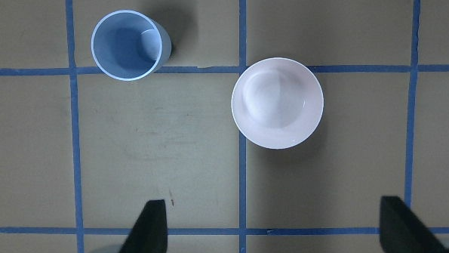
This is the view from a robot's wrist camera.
Prompt: from the fingertips, is the pale pink bowl near 278,101 under 9 inches away
(yes/no)
Response: no

